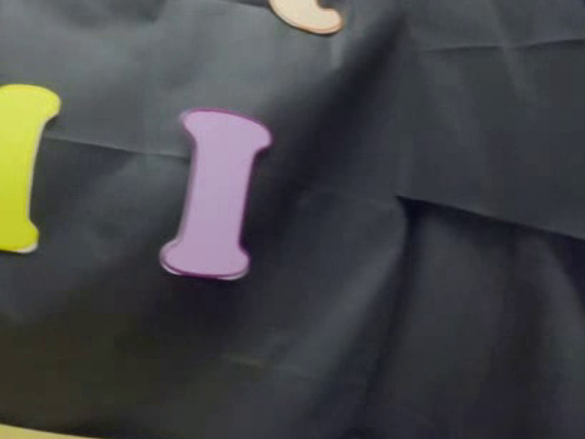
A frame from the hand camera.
| further back: the surface at x=452, y=352 or the surface at x=396, y=86 | the surface at x=396, y=86 |
| distance between the surface at x=479, y=318 and the surface at x=325, y=316 | 32.4 cm |
| depth of the surface at x=325, y=316 | 94.8 cm |
| 3D dist the surface at x=235, y=210 to the surface at x=396, y=86 | 52.2 cm |
| the surface at x=235, y=210 distance to camera | 85.8 cm |
| depth at the surface at x=225, y=3 | 86.3 cm |
| the surface at x=479, y=318 depth (from camera) | 87.2 cm |
